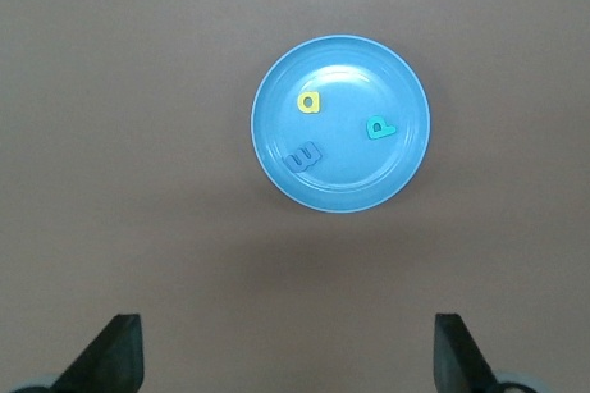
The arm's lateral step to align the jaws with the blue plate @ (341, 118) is 1.3 inches right.
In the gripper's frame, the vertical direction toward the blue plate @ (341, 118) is up.
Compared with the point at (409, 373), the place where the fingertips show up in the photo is higher.
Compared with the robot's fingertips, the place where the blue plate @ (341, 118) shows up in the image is higher.
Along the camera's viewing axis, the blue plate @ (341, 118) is 22.3 inches out.
